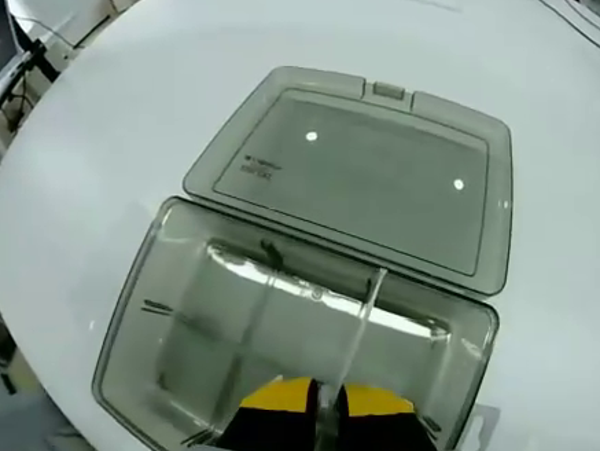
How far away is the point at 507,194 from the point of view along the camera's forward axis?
0.12 metres

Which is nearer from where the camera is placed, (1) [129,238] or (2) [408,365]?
(2) [408,365]

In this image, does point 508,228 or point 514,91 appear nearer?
point 508,228

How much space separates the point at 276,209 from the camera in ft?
0.46

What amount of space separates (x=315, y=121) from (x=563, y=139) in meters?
0.21

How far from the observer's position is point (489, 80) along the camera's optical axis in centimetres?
19.8

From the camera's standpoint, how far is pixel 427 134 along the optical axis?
151mm

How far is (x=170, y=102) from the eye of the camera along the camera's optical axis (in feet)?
0.80

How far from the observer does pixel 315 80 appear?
179mm

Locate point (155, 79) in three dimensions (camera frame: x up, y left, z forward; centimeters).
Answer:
(16.9, 16.7, 27.3)

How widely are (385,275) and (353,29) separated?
0.862ft

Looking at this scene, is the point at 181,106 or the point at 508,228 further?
the point at 181,106

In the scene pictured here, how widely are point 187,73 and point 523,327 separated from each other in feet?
1.18

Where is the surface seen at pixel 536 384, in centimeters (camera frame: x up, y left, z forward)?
(-8.9, -13.4, 10.6)

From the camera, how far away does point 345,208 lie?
13.7 cm

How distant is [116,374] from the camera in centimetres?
11.4

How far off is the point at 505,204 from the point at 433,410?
113mm

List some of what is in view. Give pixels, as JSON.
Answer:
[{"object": "short clear divider", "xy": [361, 314]}, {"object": "clear plastic box", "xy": [164, 329]}]
